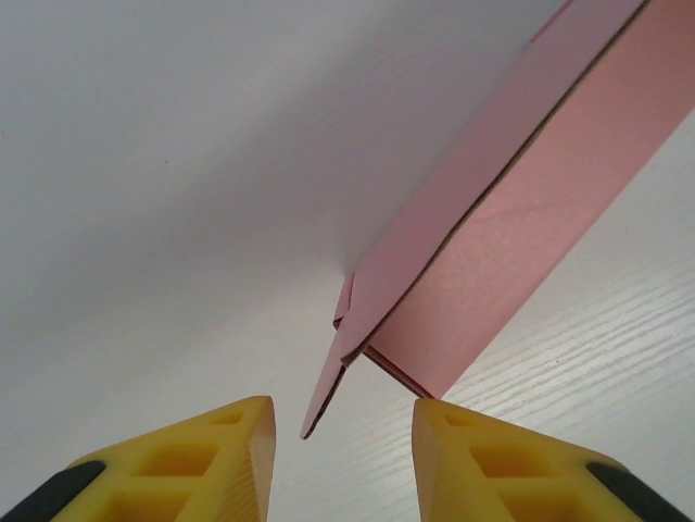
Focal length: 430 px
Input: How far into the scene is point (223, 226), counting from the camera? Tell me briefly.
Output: The z-distance from the camera to point (223, 226) is 23.2 cm.
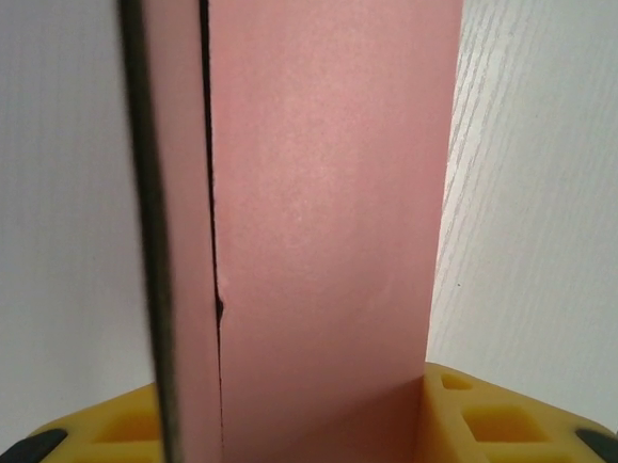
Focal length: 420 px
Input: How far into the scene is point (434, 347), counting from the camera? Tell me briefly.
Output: The z-distance from the camera to point (434, 347) is 19.1 cm.
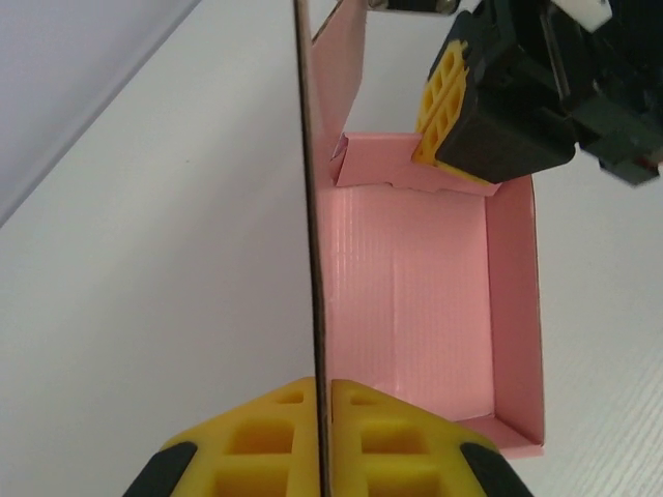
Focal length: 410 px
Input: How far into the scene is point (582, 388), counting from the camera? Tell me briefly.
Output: The z-distance from the camera to point (582, 388) is 27.4 cm.
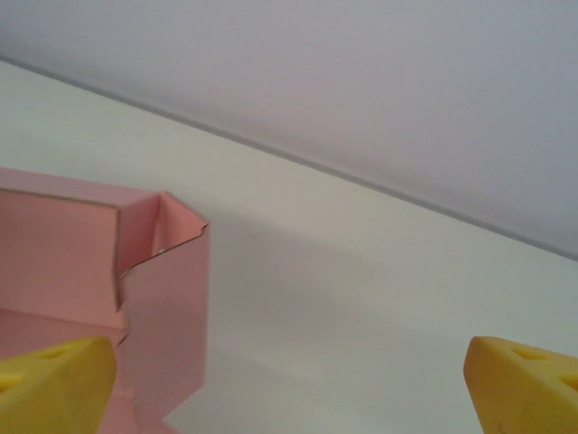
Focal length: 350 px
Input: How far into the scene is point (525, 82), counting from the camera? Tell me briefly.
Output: The z-distance from the camera to point (525, 82) is 42.4 cm.
